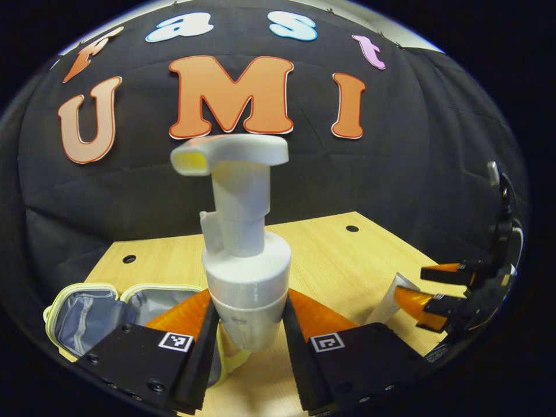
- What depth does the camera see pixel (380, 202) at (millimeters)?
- Roughly 721 mm
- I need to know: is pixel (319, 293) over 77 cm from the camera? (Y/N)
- N
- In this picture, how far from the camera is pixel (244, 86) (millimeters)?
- Roughly 409 mm
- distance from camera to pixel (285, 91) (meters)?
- Roughly 0.453 m
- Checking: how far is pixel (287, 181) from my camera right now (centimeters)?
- Roughly 66.3 cm
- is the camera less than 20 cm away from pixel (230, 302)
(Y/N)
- Y
